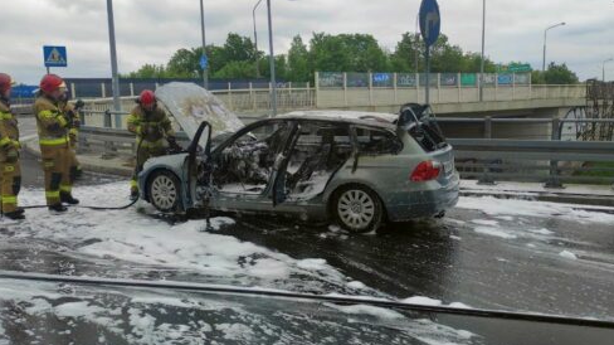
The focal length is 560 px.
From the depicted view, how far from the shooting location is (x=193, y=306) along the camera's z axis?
4.09 metres

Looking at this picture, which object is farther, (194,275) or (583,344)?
(194,275)

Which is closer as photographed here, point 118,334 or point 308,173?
point 118,334

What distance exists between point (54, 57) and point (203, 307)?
11.0 meters

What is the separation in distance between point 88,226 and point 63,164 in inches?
46.5

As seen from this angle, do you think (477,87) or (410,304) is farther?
(477,87)

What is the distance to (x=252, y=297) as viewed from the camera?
427 centimetres

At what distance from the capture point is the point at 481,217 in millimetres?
6977

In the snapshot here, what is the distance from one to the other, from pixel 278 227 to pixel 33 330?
3122mm

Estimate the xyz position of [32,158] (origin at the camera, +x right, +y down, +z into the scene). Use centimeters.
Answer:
(-660, -35, 1348)

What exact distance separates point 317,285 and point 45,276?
2.26m

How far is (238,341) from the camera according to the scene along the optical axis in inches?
139

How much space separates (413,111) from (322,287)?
271 centimetres

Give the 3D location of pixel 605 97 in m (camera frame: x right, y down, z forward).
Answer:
(13.37, -3.35, 24.82)

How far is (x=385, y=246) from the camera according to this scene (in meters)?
5.67

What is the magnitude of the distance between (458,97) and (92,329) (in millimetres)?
31716

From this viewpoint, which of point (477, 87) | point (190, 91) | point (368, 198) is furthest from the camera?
point (477, 87)

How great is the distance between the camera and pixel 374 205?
19.7ft

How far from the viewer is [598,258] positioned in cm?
528

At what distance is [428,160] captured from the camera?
5.81 meters

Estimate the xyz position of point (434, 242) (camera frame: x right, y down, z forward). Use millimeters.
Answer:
(1337, 731, 5855)

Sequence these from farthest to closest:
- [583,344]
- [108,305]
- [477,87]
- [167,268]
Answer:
[477,87], [167,268], [108,305], [583,344]

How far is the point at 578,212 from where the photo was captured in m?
7.29
